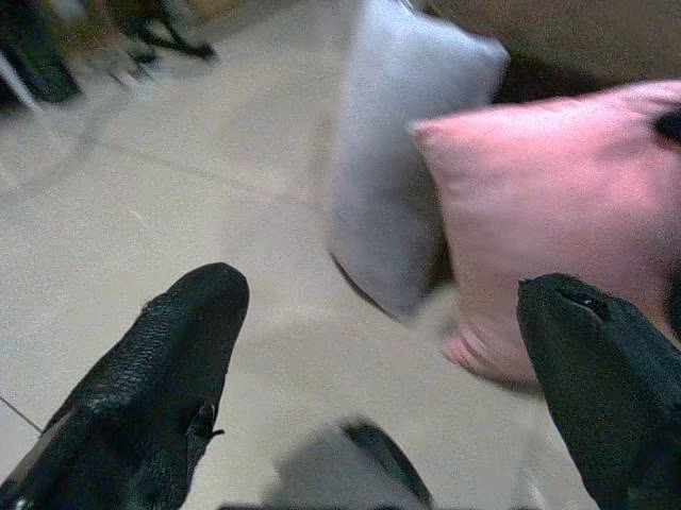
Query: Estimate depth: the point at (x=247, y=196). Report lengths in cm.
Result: 93.2 cm
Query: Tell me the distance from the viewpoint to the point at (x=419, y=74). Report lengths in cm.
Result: 48.4 cm
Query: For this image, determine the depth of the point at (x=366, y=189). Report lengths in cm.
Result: 59.1 cm
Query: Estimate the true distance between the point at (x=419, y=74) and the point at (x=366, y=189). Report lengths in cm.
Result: 16.5 cm
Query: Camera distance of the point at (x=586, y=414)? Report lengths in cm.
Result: 7.8 cm
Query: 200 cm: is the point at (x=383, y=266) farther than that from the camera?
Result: no
